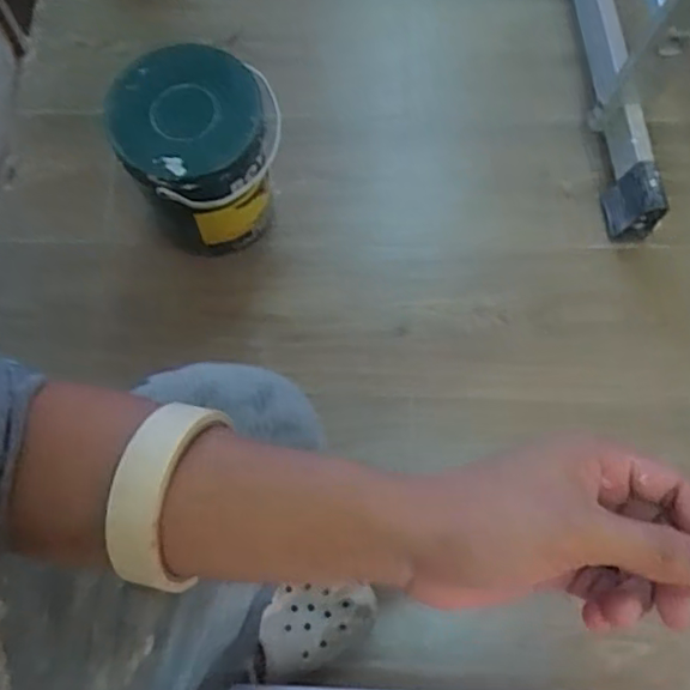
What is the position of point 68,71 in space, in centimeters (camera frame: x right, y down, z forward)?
(-38.6, -38.3, 100.8)

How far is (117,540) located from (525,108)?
36.52 inches

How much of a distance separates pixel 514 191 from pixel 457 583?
0.803 m

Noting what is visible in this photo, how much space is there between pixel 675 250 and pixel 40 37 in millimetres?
931

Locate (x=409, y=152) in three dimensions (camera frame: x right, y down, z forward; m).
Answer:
(0.092, -0.276, 1.032)

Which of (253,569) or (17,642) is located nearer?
(253,569)

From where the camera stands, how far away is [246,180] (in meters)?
0.834

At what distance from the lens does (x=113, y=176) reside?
1.007 meters

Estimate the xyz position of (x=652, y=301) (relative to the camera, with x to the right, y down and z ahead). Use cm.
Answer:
(40.3, -5.7, 94.1)

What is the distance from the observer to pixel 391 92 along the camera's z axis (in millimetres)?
1067

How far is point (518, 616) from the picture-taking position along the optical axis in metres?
0.820

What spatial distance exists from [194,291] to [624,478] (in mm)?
708

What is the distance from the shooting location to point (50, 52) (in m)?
1.015

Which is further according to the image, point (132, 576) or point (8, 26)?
point (8, 26)

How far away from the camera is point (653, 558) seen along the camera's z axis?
28.5cm

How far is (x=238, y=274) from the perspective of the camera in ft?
3.116

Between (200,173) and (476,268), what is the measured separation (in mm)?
391

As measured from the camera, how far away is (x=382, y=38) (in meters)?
1.109

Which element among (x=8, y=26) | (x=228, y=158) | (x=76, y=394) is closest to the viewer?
(x=76, y=394)

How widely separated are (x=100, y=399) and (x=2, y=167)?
29.52 inches

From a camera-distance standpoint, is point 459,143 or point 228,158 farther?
point 459,143

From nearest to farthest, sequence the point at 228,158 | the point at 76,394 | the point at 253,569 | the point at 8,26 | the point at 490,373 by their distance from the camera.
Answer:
the point at 253,569 → the point at 76,394 → the point at 228,158 → the point at 490,373 → the point at 8,26

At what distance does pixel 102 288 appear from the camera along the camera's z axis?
923mm
